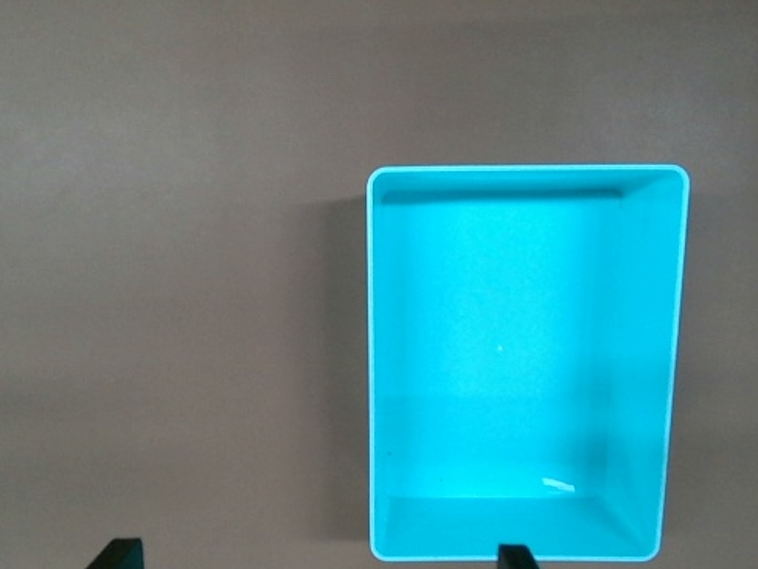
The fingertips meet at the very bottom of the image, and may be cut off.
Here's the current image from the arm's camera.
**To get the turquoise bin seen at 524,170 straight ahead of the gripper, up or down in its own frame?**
Go up.

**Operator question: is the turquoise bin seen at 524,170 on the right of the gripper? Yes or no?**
Yes.

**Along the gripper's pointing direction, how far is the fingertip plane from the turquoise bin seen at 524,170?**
About 29 cm, forward only.

